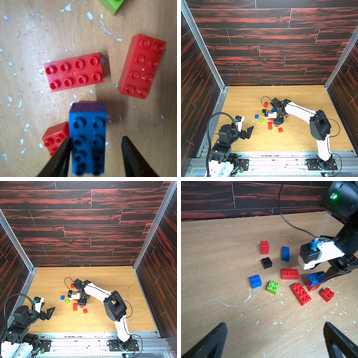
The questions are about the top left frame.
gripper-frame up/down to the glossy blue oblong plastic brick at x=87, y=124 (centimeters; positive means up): 2.1
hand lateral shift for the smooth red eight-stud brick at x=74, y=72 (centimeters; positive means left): 2.2
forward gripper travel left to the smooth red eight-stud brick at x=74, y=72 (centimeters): 4.5
